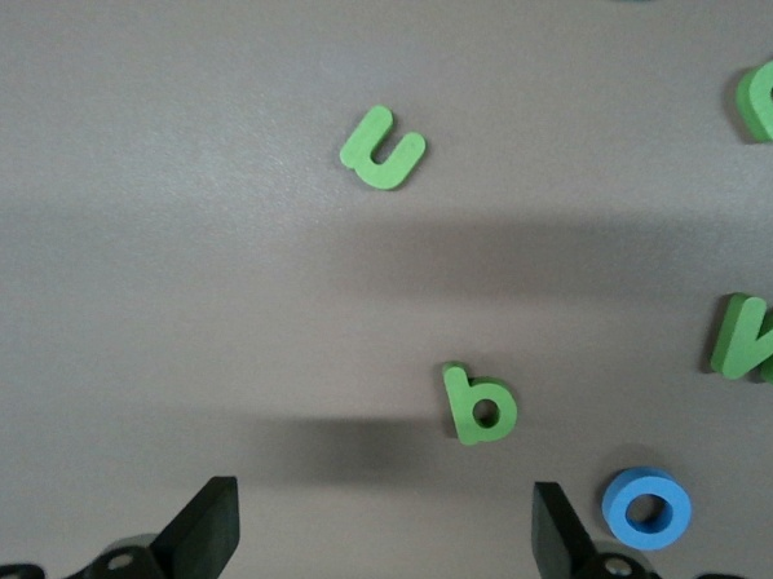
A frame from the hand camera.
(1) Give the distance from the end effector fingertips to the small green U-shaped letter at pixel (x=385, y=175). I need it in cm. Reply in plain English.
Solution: roughly 11.2cm
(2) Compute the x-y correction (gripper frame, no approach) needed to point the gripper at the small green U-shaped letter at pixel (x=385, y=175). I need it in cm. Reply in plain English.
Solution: The gripper should go 0.1cm left and 11.0cm up.
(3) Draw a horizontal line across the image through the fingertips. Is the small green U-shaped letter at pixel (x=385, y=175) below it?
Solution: No.
